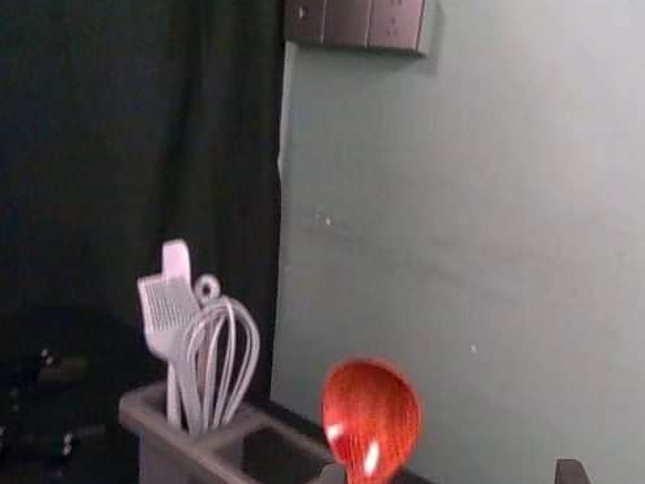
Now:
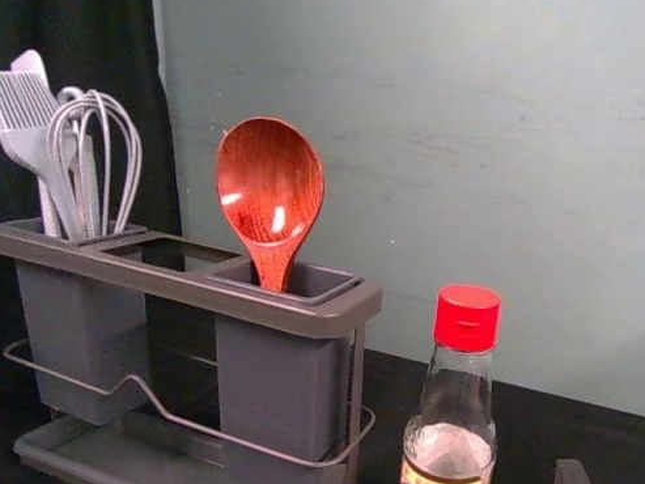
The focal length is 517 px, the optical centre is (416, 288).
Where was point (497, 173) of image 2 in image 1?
[588, 302]
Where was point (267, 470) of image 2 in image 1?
out of view
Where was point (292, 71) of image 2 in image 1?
[398, 177]
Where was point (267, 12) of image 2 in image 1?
[382, 122]
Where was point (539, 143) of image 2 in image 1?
[636, 280]
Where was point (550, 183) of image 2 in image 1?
[643, 321]
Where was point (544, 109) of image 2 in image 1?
out of view
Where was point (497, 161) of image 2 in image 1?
[590, 291]
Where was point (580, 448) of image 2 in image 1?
out of view
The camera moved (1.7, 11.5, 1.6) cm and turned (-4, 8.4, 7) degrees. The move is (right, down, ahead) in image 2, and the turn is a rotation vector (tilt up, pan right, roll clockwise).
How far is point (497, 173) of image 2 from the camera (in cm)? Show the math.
Match in image 1: (588, 302)
Lens distortion: small
Corrected for the turn = (588, 302) rotated by (4, -8.4, -7) degrees = (506, 250)
Disparity in y = 250 - 173 = 77 px
Pixels from centre = 250 - 288 = -38 px
Depth = (focal length * move down - pixels from centre * move ahead) / disparity = (517 * 11.5 - (-38) * 1.6) / 77 = (5945.5 - (-60.8)) / 77 = 6006.3 / 77 = 78.0 cm
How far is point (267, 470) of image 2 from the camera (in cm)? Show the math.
Match in image 1: out of view, so can't triangulate
Depth ≈ 27.4 cm
